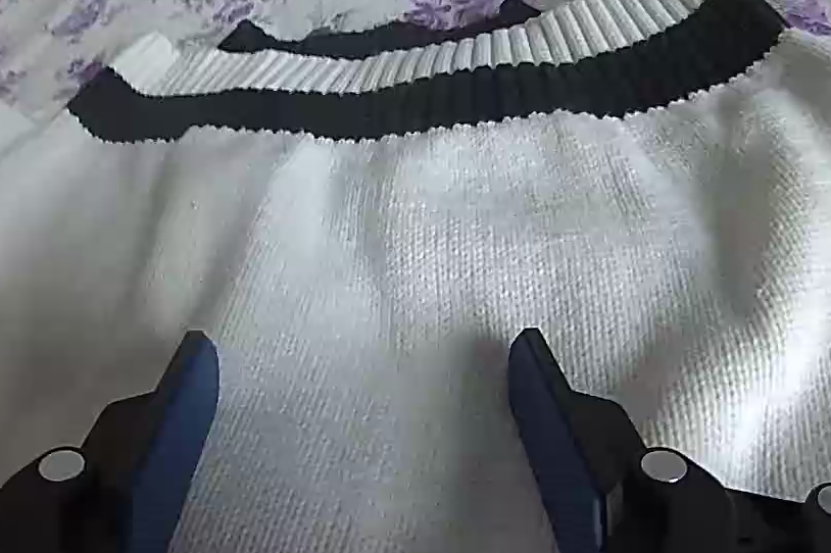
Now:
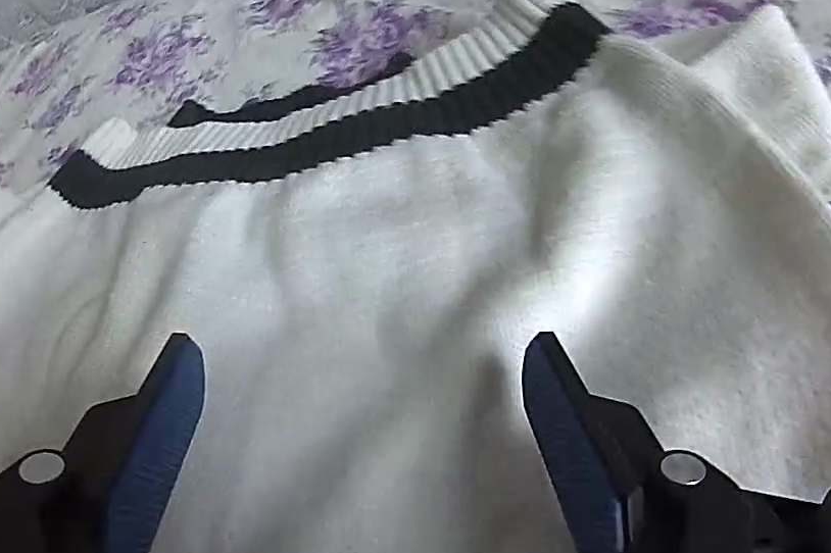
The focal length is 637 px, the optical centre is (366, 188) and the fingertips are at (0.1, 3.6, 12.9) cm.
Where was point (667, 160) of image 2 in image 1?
out of view
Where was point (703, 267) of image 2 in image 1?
out of view
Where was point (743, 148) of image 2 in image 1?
out of view
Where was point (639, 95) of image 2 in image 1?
out of view
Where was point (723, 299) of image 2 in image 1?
out of view
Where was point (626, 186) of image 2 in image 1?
out of view
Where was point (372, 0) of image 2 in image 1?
out of view
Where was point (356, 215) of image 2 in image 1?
[486, 209]
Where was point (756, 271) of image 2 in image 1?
out of view
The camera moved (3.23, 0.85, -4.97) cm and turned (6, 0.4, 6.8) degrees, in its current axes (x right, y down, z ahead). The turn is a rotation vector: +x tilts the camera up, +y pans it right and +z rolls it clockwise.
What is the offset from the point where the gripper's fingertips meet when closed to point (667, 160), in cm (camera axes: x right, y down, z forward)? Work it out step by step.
Match in image 1: out of view, so can't triangulate
Estimated depth ≈ 16.1 cm
Right of the camera ≈ 8.3 cm
Down from the camera ≈ -0.8 cm
Offset = (right, down, depth) - fingertips = (8.3, -0.8, 16.1) - (0.1, 3.6, 12.9) = (8.2, -4.4, 3.2) cm
Would closing now pinch that exact spot? no
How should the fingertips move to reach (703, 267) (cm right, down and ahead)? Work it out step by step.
Match in image 1: out of view, so can't triangulate
Estimated depth ≈ 13.3 cm
Right of the camera ≈ 7.9 cm
Down from the camera ≈ 1.8 cm
Offset = (right, down, depth) - fingertips = (7.9, 1.8, 13.3) - (0.1, 3.6, 12.9) = (7.8, -1.8, 0.4) cm
Would closing now pinch that exact spot? no
